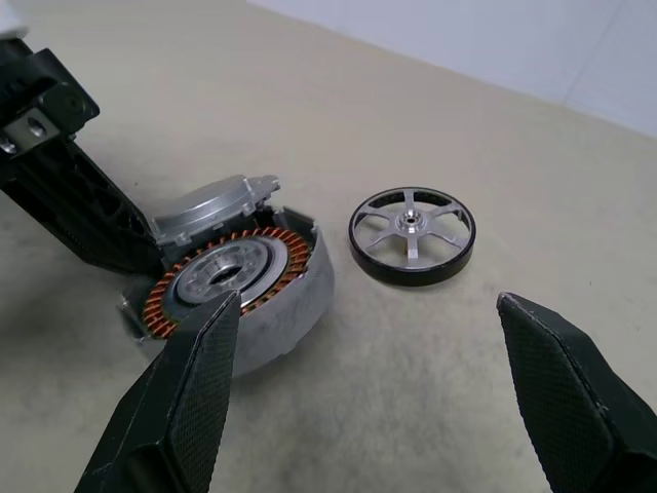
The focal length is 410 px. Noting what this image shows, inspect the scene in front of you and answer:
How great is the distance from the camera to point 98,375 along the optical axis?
182 mm

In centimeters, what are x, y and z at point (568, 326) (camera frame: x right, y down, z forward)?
(4.9, 1.6, 8.1)

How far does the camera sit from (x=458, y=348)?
0.749 ft

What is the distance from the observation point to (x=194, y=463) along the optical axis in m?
0.068

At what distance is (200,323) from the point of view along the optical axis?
0.083 meters

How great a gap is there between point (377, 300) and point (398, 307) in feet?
0.044

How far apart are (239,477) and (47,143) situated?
0.472 ft

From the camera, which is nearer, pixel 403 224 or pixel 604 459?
pixel 604 459

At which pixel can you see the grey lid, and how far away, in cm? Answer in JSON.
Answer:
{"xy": [211, 203], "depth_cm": 18.9}

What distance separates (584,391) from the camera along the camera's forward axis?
6.7cm

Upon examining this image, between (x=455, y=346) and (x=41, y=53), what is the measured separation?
23.1cm

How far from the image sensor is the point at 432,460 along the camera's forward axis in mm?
181

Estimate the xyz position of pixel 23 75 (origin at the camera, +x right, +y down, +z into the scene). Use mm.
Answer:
(-101, -57, 136)

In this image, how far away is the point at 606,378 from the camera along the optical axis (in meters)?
0.068

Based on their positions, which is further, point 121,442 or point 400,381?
point 400,381

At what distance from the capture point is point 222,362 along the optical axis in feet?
0.284

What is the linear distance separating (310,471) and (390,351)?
0.075 m

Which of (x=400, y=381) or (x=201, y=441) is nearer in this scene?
(x=201, y=441)

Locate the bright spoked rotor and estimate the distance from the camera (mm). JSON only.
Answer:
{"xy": [414, 234], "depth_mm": 257}
